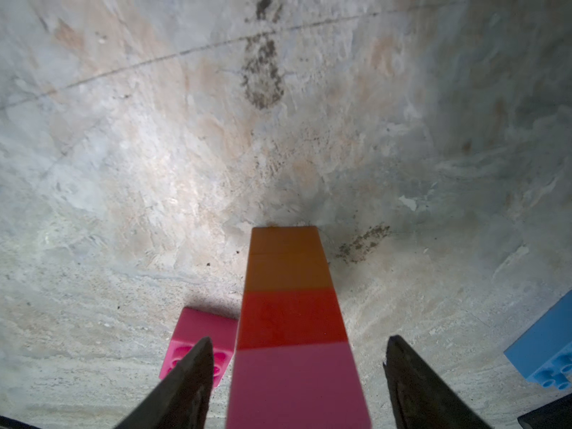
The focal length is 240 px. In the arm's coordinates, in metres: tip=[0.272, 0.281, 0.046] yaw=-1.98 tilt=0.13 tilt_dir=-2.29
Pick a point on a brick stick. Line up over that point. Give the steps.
Brick stick: pixel (288, 278)
Spot straight below the gripper: (288, 274)
Gap right in the picture ≈ -0.002 m
Gap up in the picture ≈ 0.027 m
Picture right, in the arm's axes = (cos(yaw), sin(yaw)) = (cos(-1.98), sin(-1.98)) = (-0.398, -0.917)
Picture up, in the arm's axes = (-sin(yaw), cos(yaw)) = (0.917, -0.398)
Move = gap right × picture right + gap up × picture up = -0.002 × (-0.398, -0.917) + 0.027 × (0.917, -0.398) = (0.026, -0.009) m
New position = tip + move = (0.272, 0.281) + (0.026, -0.009) = (0.298, 0.272) m
Distance to move = √(0.026² + (-0.009)²) = 0.028 m
Already lined up (within 0.02 m)? 0.028 ≥ 0.02, so no
